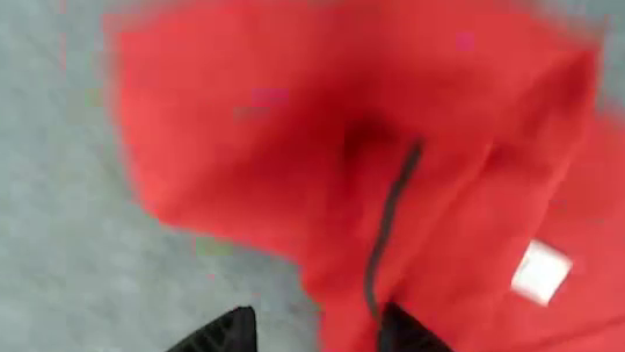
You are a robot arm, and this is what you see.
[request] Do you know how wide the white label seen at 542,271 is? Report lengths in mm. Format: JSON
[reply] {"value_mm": 16}
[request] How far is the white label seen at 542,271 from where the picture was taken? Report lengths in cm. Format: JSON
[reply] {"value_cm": 16.8}
